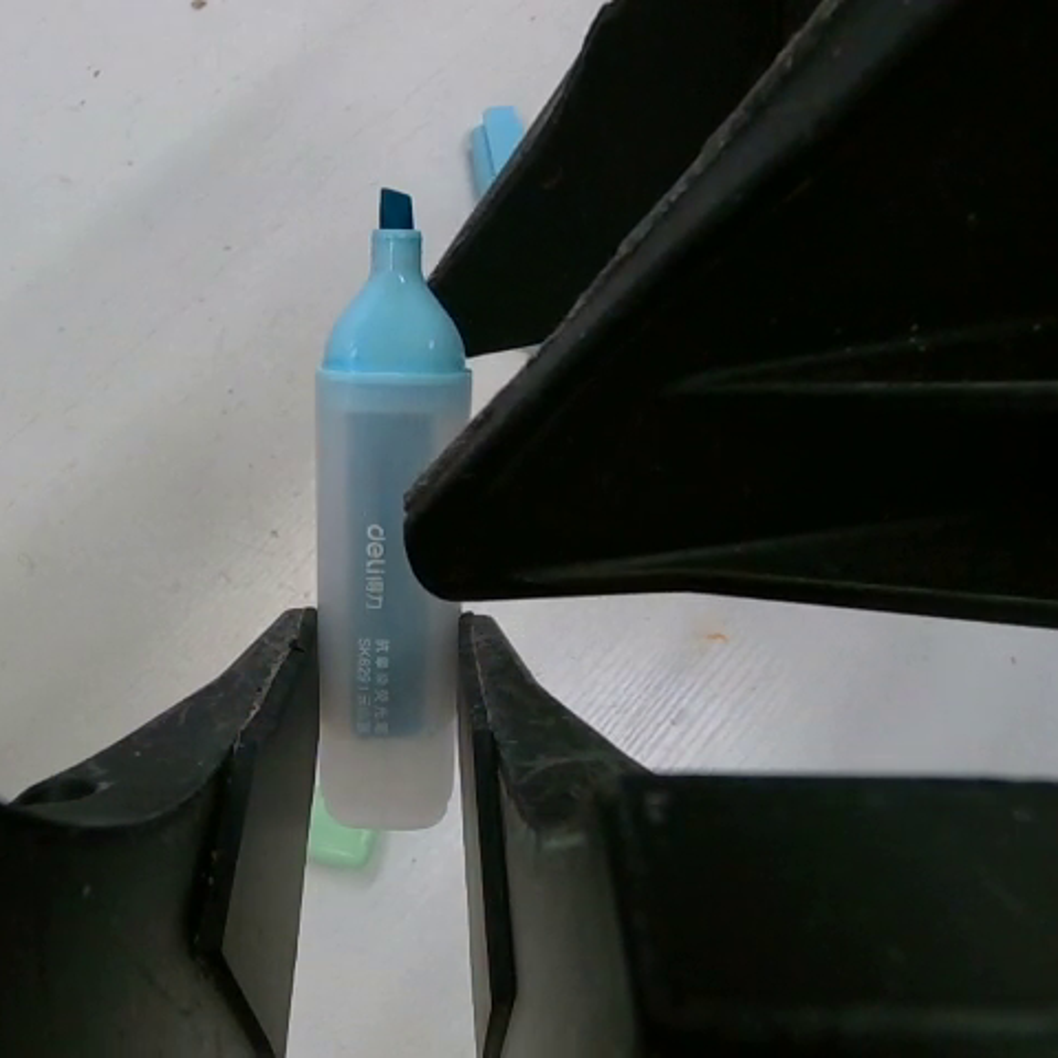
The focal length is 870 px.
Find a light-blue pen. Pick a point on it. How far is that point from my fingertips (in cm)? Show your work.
Where the fingertips would meet: pixel (390, 634), depth ≈ 14.9 cm
Light-blue pen: pixel (391, 380), depth ≈ 12.4 cm
Forward = object depth - fingertip depth = 12.4 - 14.9 = -2.5 cm
Right of the fingertips ≈ 0.1 cm
Down from the fingertips ≈ -3.9 cm
Total distance = sqrt(forward^2 + right^2 + down^2) = sqrt((-2.5)^2 + 0.1^2 + (-3.9)^2) = 4.6 cm
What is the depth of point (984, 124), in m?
0.061
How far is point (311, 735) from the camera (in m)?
0.128
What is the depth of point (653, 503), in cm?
8.9
